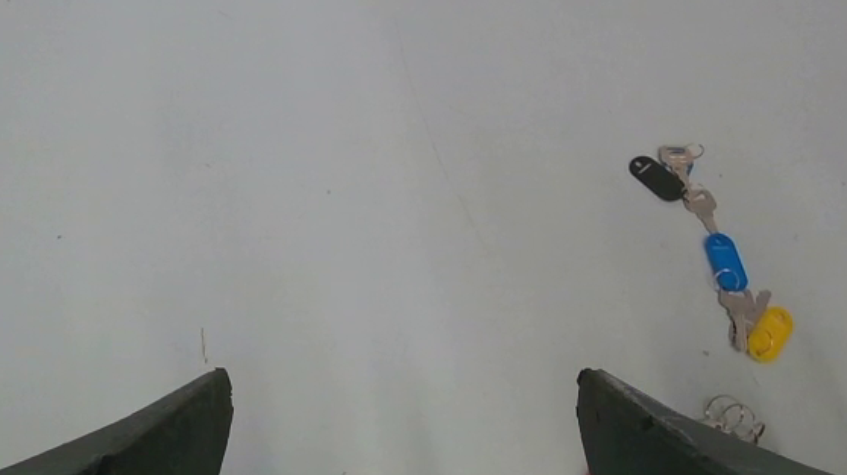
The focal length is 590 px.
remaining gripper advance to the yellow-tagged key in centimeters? 16
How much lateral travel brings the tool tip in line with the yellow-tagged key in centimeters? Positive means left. -25
